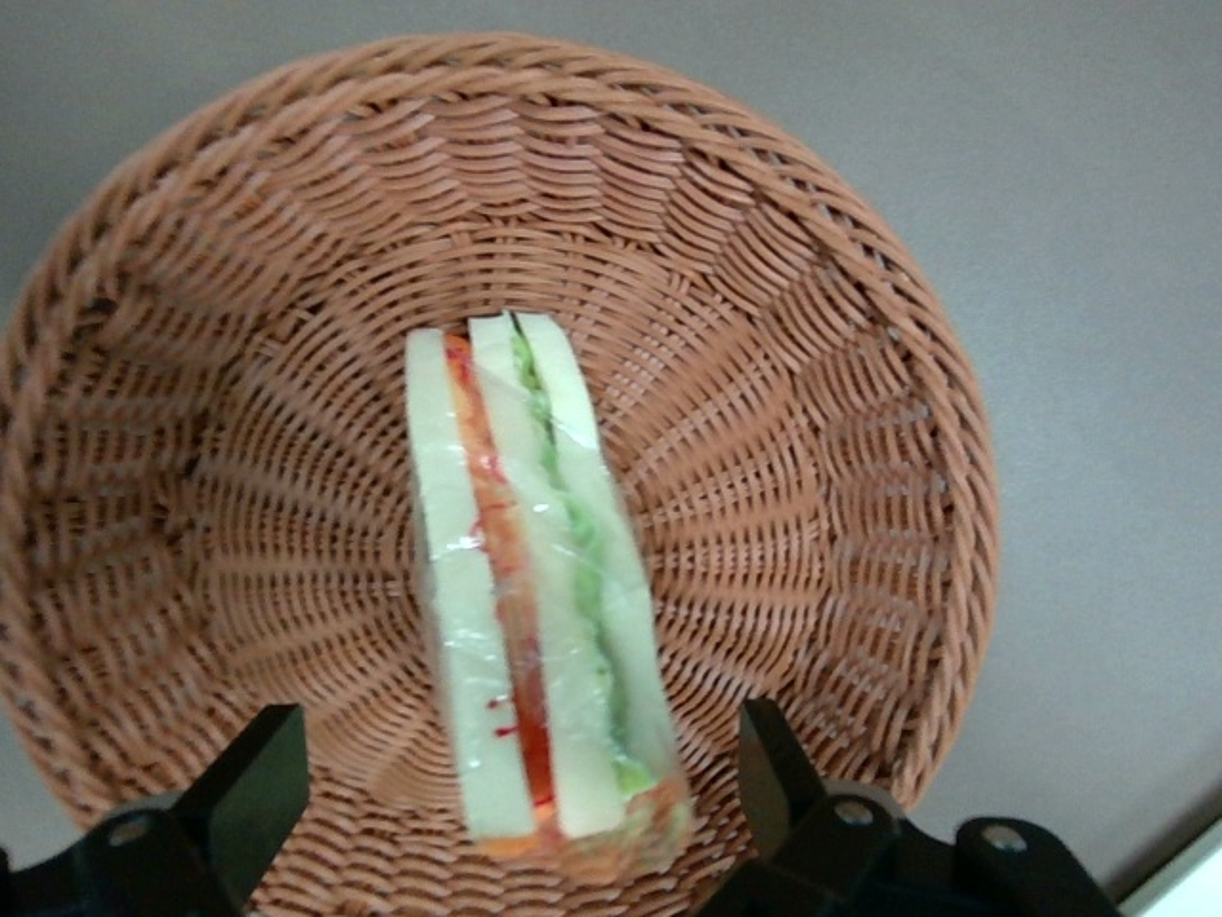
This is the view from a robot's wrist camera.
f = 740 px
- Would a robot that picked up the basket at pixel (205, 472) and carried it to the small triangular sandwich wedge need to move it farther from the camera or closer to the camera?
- Closer
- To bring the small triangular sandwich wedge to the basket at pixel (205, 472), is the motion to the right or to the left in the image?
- Left
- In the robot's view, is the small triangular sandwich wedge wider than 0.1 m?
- No
